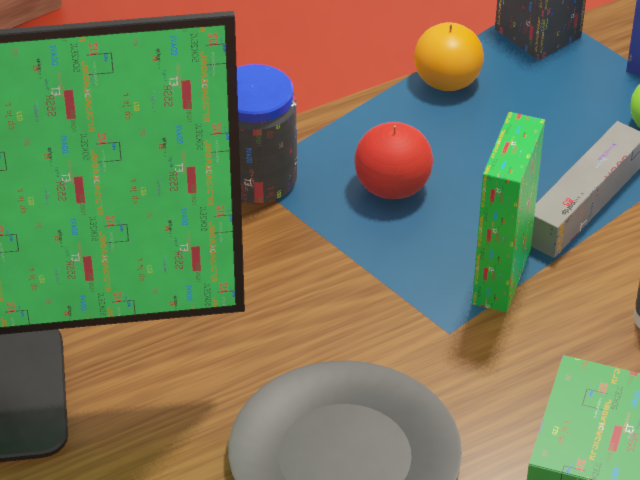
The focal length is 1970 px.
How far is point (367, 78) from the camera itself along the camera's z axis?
3.685 metres

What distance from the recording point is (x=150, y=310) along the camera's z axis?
185.1cm

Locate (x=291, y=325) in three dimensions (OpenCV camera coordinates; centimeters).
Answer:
(-2.9, 8.6, 198.0)

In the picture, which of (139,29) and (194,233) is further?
(194,233)

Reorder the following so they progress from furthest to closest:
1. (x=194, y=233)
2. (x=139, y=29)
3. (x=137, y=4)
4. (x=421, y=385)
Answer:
(x=137, y=4), (x=421, y=385), (x=194, y=233), (x=139, y=29)

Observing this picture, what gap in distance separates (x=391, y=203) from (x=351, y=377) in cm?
26.2

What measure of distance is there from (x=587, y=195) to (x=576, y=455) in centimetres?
33.7

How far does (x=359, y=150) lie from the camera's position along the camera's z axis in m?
2.082

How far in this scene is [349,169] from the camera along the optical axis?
2145mm

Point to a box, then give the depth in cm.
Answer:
(585, 188), 205.9 cm

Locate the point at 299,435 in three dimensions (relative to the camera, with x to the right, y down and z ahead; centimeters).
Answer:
(-2.0, 18.6, 187.3)

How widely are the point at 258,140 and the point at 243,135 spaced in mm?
17

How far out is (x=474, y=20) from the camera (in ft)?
12.499

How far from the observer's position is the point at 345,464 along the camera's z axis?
1.848m

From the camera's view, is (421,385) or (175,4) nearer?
(421,385)

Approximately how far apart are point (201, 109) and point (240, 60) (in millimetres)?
2049

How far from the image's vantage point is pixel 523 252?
6.584 ft

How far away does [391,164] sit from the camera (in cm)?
205.7
